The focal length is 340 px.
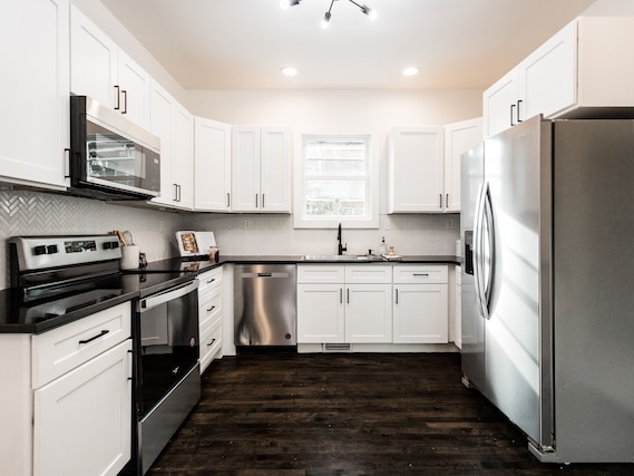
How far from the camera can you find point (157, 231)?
10.7 feet

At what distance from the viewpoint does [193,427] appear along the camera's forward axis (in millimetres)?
2057

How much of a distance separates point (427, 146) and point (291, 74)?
1.59 metres

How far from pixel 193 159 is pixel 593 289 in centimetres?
317

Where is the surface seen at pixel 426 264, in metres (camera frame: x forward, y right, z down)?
(3.26, 1.06, 0.26)

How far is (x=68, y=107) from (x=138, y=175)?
1.87 feet

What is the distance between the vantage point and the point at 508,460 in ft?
5.77

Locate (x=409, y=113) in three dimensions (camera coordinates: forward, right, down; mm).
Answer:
(3874, 1067, -1438)

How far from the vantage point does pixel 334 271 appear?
327cm

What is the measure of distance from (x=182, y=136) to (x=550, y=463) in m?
3.42

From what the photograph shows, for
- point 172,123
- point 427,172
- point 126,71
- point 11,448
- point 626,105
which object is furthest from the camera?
point 427,172

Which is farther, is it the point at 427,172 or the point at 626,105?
the point at 427,172

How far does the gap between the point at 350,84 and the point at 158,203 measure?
239 centimetres

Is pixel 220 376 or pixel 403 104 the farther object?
pixel 403 104

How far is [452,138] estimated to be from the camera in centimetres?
344

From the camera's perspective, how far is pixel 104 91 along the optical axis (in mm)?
1857

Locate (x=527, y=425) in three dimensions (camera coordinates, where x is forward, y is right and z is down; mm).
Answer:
(1783, 1120, 995)

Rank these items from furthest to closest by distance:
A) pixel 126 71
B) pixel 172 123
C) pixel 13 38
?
pixel 172 123, pixel 126 71, pixel 13 38

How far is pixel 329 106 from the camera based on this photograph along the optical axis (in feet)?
12.7

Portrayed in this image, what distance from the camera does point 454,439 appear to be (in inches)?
76.3

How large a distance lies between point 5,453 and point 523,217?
2338 millimetres

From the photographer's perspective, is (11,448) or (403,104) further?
(403,104)

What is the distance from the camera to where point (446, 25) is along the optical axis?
8.62 ft
